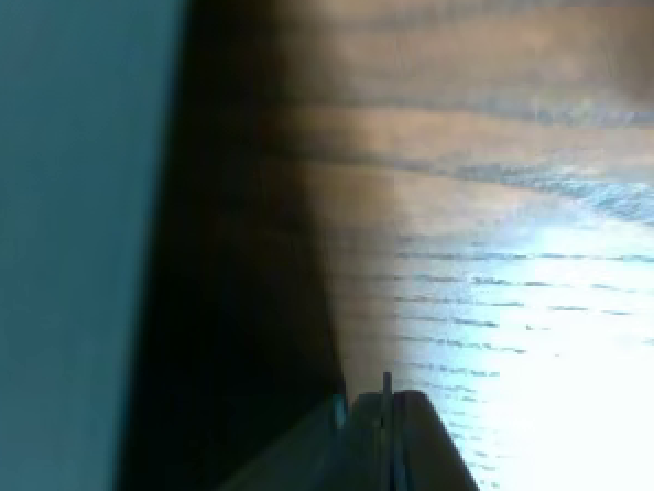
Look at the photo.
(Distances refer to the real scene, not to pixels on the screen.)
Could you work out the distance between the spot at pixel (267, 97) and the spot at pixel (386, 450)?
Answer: That's roughly 4.7 inches.
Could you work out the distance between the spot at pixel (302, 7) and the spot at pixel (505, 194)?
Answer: That's roughly 2.5 inches.
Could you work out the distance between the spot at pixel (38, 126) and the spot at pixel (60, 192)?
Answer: That's roughly 0.8 inches.
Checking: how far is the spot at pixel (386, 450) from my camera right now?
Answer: About 3.0 inches from the camera.
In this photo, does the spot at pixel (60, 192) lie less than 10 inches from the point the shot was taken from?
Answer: yes
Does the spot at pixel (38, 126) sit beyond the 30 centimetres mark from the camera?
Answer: no
